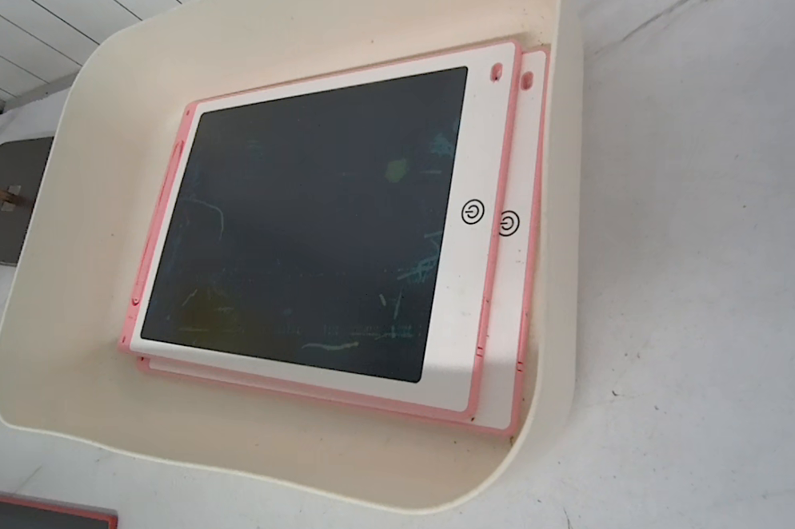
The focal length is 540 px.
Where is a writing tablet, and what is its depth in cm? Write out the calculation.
Position in the image: (315, 276)
Endpoints: (295, 393), (338, 74)
Span in the image = sqrt((338 - 295)^2 + (393 - 74)^2) = 322 px
True span: about 19.0 cm
Distance from the camera = focal length * true span / span in the image = 540 * 19.0 / 322 = 31.9 cm
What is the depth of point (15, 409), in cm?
32.2
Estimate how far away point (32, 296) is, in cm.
36.2
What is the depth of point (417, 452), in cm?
26.5
